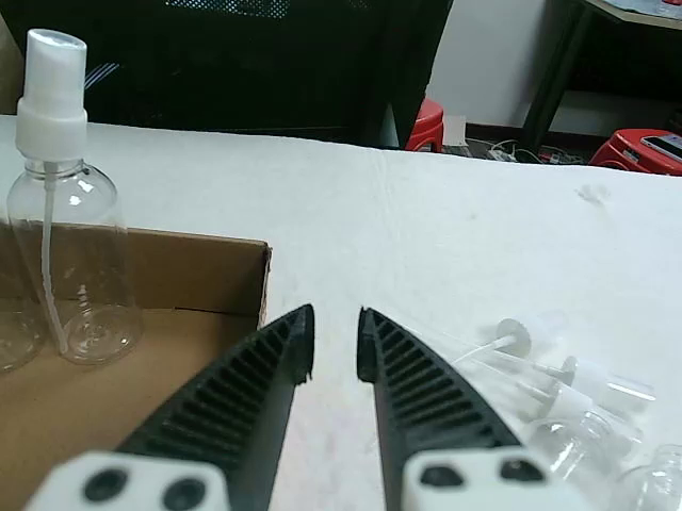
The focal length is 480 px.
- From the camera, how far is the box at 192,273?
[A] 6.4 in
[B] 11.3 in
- B
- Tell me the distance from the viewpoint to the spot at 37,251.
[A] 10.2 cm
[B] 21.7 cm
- B
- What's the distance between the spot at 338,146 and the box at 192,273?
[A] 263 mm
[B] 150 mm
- A
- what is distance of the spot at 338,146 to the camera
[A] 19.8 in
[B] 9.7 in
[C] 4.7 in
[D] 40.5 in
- A
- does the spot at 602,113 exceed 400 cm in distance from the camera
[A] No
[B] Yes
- A
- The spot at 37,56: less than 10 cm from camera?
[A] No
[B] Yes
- A
